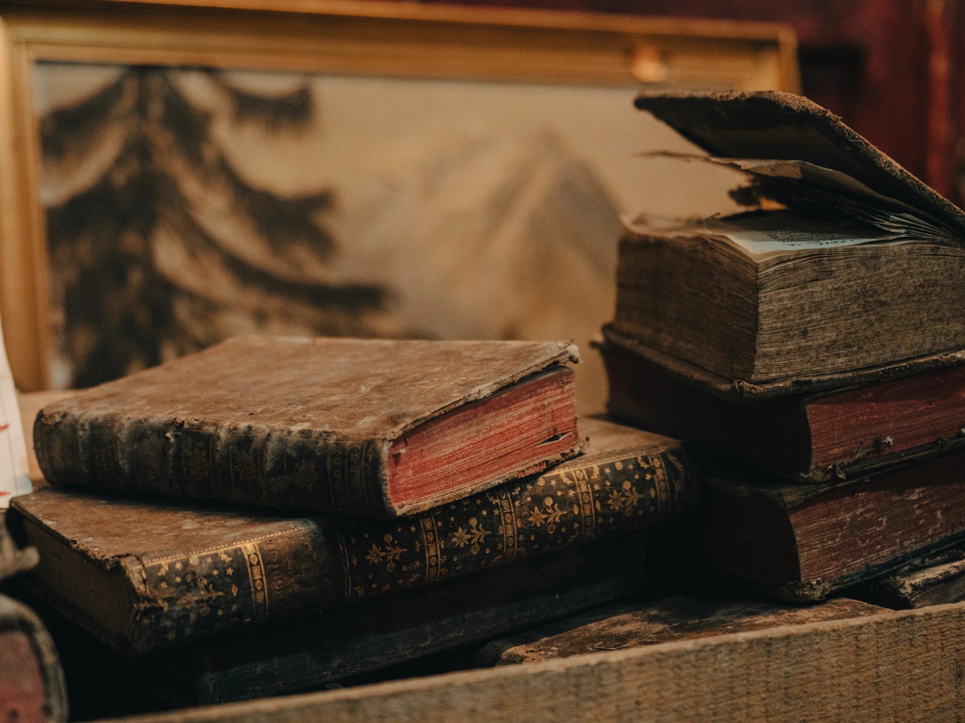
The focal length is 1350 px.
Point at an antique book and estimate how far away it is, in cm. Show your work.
Pixel: (351, 632)
Edges: (76, 695), (641, 574)
Size in the image = √((641 − 76)² + (695 − 574)²) = 578 px
True size ≈ 18.5 cm
Distance = focal length × true size ÷ size in the image = 1350 × 18.5 ÷ 578 = 43.2 cm
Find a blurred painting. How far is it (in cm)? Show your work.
Pixel: (337, 211)
Edges: (47, 216), (713, 202)
Size in the image = √((713 − 47)² + (216 − 202)²) = 666 px
True size ≈ 32.9 cm
Distance = focal length × true size ÷ size in the image = 1350 × 32.9 ÷ 666 = 66.7 cm
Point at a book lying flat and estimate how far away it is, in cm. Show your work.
Pixel: (322, 559)
Edges: (42, 583), (693, 492)
Size in the image = √((693 − 42)² + (583 − 492)²) = 657 px
True size ≈ 20.0 cm
Distance = focal length × true size ÷ size in the image = 1350 × 20.0 ÷ 657 = 41.1 cm
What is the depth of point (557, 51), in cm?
70.3
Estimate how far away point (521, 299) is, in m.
0.70
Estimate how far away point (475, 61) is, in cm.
68.9
